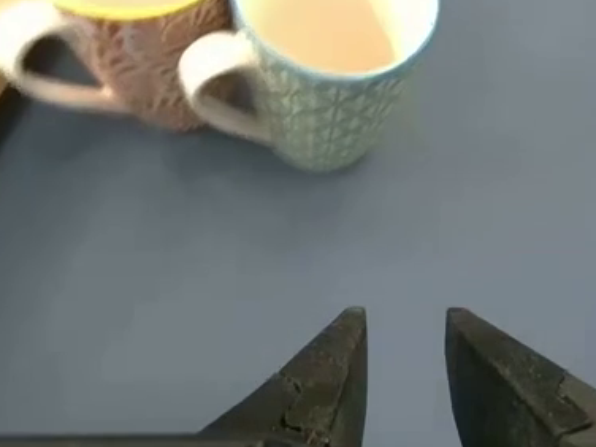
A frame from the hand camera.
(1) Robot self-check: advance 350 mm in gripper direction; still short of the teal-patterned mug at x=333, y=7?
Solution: no
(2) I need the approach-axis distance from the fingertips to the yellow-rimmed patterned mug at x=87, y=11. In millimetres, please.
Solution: 114
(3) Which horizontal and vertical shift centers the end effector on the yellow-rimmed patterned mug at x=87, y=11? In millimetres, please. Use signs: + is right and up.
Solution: -114, 71
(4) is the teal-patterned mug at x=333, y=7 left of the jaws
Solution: yes
